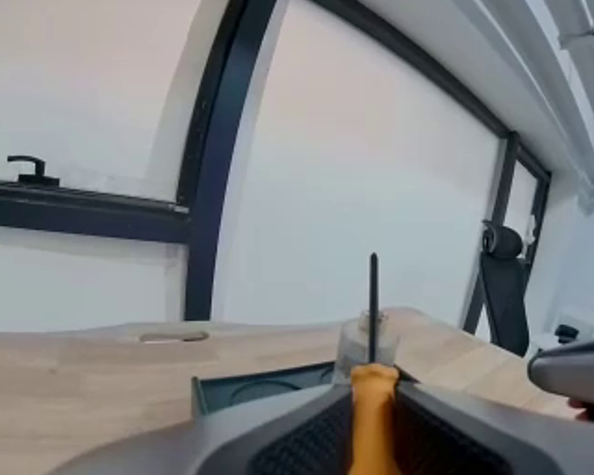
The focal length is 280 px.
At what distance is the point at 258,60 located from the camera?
2.638ft

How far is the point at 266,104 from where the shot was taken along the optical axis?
0.846 metres

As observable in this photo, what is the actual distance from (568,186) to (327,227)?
7.820 ft

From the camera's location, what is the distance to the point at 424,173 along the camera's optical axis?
1.199 meters

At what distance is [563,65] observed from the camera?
0.885 m

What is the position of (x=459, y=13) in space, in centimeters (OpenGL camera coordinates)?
(51.0, 79.3, -71.4)

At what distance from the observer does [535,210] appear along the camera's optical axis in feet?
6.189

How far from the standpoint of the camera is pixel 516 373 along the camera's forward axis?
427 millimetres

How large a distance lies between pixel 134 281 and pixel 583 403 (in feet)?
2.997

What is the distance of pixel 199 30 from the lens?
0.700 meters

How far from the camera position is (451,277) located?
147.1 cm

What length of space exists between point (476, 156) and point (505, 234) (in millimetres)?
617

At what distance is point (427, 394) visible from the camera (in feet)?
0.283

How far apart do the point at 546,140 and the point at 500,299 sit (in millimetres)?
1330

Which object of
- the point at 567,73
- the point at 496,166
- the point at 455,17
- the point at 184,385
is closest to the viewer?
the point at 184,385

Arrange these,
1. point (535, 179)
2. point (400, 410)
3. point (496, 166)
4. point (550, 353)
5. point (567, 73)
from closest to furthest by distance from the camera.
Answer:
point (400, 410)
point (550, 353)
point (567, 73)
point (496, 166)
point (535, 179)

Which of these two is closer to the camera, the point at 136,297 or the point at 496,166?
the point at 136,297

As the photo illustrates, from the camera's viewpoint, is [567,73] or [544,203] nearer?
[567,73]

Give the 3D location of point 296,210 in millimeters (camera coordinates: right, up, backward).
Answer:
(-5, 91, -957)

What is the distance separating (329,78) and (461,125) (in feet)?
2.719

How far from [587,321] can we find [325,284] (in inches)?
98.53

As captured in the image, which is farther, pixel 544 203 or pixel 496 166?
pixel 544 203

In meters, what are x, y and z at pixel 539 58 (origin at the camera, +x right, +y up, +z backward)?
(1.130, 0.930, -0.921)
